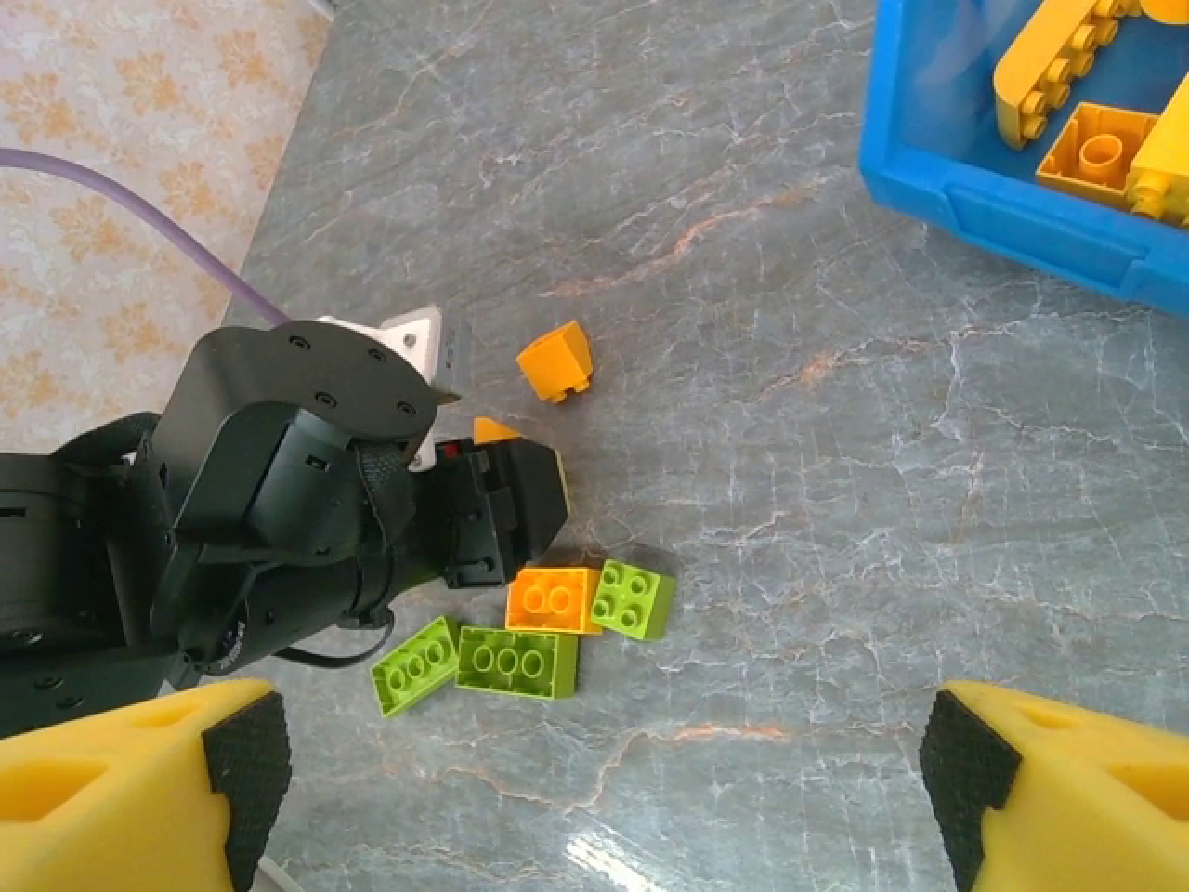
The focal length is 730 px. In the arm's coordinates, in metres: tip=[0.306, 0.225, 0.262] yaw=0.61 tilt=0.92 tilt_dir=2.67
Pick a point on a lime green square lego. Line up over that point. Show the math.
Lime green square lego: pixel (422, 664)
Where the gripper would land: (924, 695)
Gap right in the picture ≈ -0.262 m
Gap up in the picture ≈ 0.016 m
Picture right, in the arm's axes = (cos(yaw), sin(yaw)) = (cos(0.61), sin(0.61)) = (0.820, 0.573)
Picture up, in the arm's axes = (-sin(yaw), cos(yaw)) = (-0.573, 0.820)
Move = gap right × picture right + gap up × picture up = -0.262 × (0.820, 0.573) + 0.016 × (-0.573, 0.820) = (-0.224, -0.137) m
Goal = tip + move = (0.306, 0.225) + (-0.224, -0.137) = (0.082, 0.088) m
Length of the move = √((-0.224)² + (-0.137)²) = 0.263 m
Already lined up (within 0.02 m)? 0.263 ≥ 0.02, so no
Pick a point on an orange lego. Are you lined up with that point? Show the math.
Orange lego: pixel (550, 599)
Where the gripper would land: (924, 695)
Gap right in the picture ≈ -0.168 m
Gap up in the picture ≈ 0.046 m
Picture right, in the arm's axes = (cos(yaw), sin(yaw)) = (cos(0.61), sin(0.61)) = (0.820, 0.573)
Picture up, in the arm's axes = (-sin(yaw), cos(yaw)) = (-0.573, 0.820)
Move = gap right × picture right + gap up × picture up = -0.168 × (0.820, 0.573) + 0.046 × (-0.573, 0.820) = (-0.164, -0.059) m
Goal = tip + move = (0.306, 0.225) + (-0.164, -0.059) = (0.142, 0.166) m
Length of the move = √((-0.164)² + (-0.059)²) = 0.174 m
Lined up (within 0.02 m)? 0.174 ≥ 0.02, so no
